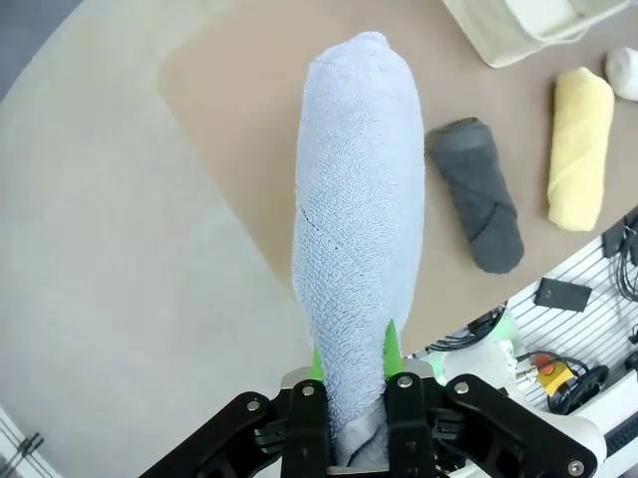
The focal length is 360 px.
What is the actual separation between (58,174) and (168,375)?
3.775 feet

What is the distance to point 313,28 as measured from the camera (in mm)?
432

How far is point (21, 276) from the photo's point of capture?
1.614 meters

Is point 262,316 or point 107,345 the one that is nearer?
point 262,316

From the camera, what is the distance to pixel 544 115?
43.5 centimetres

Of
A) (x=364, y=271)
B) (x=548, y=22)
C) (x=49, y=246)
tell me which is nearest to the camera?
(x=364, y=271)

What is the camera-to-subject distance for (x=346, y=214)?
5.60 inches

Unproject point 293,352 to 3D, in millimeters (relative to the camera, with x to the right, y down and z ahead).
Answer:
(-102, 485, 1547)

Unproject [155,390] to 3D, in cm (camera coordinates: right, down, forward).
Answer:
(-86.9, 79.9, 170.1)

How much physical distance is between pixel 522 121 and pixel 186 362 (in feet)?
5.507

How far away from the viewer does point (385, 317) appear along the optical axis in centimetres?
13.2

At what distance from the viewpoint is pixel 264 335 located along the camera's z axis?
5.028ft

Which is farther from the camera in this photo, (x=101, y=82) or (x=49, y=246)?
(x=49, y=246)

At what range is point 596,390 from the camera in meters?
0.681

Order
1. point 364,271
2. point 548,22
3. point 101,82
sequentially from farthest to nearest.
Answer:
point 101,82
point 548,22
point 364,271

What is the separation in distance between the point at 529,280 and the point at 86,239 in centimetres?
174.7

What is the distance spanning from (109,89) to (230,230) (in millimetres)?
845

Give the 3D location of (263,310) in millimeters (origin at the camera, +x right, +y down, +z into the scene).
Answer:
(-223, 286, 1496)

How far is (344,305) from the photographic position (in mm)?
128

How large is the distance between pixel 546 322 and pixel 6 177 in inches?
95.80

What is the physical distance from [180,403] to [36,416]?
164.3 centimetres

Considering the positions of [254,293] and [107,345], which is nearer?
[254,293]

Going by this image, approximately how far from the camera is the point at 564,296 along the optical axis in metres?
0.643
